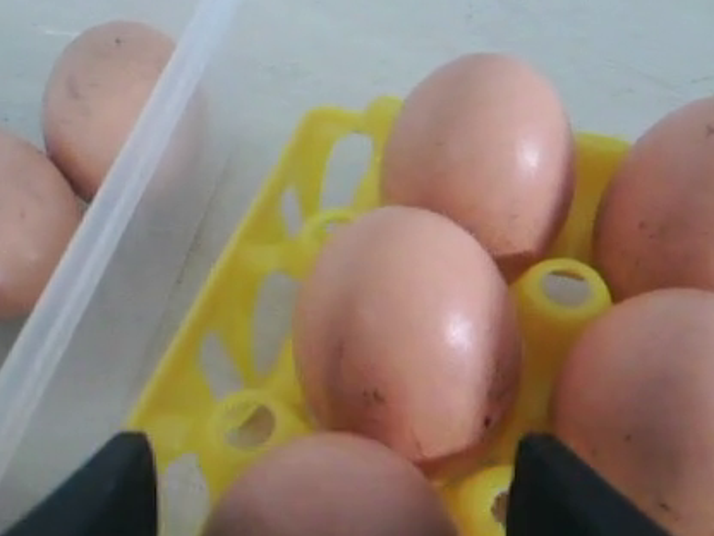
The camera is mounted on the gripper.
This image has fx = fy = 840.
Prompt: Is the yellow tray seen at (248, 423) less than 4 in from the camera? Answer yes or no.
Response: no

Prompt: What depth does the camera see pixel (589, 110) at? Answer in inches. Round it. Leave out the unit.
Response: 11

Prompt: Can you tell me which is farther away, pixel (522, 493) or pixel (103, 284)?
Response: pixel (103, 284)

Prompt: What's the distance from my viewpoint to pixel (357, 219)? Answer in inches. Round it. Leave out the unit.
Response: 6

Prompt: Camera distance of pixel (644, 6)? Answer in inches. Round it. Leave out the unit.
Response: 12

